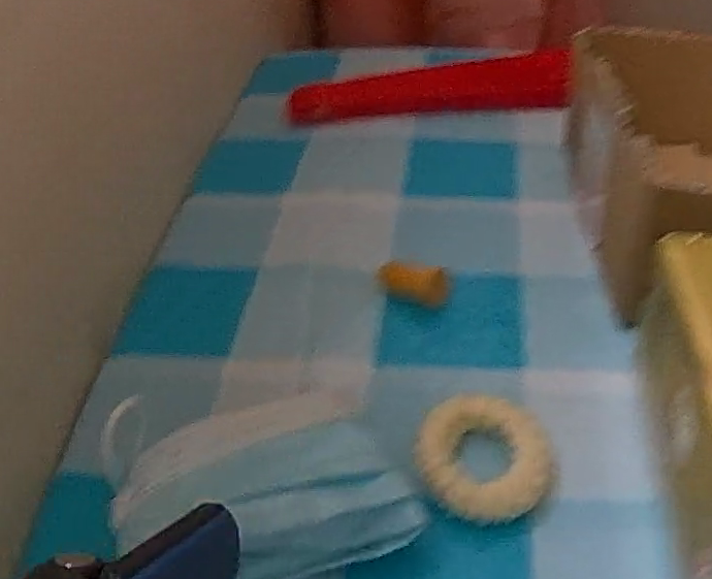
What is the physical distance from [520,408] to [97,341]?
161mm

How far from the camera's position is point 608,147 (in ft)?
0.917

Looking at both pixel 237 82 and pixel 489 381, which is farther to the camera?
pixel 237 82

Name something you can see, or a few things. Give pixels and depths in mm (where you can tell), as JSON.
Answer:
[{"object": "cream hair ring", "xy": [484, 459]}, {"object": "blue mask", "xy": [273, 484], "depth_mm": 202}]

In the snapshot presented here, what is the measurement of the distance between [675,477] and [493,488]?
0.175 feet

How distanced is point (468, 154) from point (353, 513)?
0.230 meters

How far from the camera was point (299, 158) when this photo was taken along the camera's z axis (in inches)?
15.45

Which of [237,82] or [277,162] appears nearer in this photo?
[277,162]

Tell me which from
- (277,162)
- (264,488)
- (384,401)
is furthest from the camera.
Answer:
(277,162)

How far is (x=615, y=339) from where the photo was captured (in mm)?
274

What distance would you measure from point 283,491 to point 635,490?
10.8cm

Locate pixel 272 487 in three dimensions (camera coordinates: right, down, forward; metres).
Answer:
(-0.023, 0.052, 0.201)

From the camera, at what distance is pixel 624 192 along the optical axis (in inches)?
10.19

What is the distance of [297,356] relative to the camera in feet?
0.923

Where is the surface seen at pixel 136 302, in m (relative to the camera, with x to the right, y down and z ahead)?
(-0.092, 0.005, 0.314)

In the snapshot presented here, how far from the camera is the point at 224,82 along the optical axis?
0.423m

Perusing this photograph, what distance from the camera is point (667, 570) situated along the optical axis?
0.650 ft

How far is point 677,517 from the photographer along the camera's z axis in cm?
19.7
